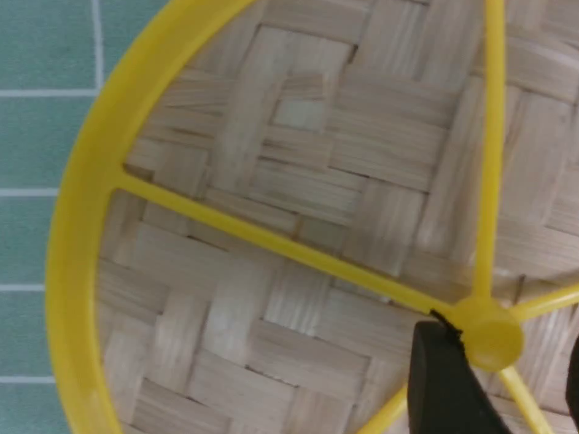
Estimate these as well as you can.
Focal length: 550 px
Q: How much distance separates the camera from the spot at column 218, row 387?
A: 6.1 in
B: 9.3 in
A: A
Q: I want to know how far the spot at column 62, row 147 is from the camera.
A: 19.8 in
B: 9.2 in
A: B
Q: What's the distance to the spot at column 578, row 350 from the camera position?
A: 7.0 in
B: 4.3 in
A: B
Q: How far into the scene is the spot at column 328, row 332, counting from the camera?
A: 3.5 in
B: 1.2 in
C: 6.1 in
D: 2.0 in
A: C
Q: Camera distance of the spot at column 180, row 140?
A: 6.1 in
B: 10.2 in
A: A
